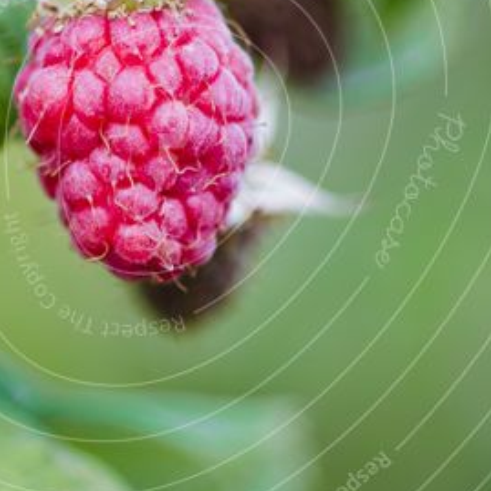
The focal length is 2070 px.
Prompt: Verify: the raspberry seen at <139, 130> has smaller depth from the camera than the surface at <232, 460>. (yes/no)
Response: yes

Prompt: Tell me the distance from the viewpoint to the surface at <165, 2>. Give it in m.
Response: 0.152 m

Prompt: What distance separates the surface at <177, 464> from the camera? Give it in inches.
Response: 8.0 in

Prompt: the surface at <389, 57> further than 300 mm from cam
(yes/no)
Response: no

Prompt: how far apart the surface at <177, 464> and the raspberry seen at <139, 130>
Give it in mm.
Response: 64 mm

